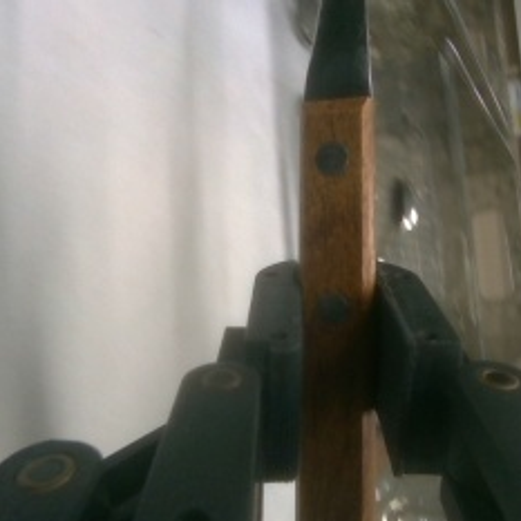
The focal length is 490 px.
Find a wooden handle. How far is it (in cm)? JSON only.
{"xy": [336, 224], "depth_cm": 9.2}
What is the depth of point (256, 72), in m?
0.220
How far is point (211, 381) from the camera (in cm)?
7.0
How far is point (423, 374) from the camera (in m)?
0.073
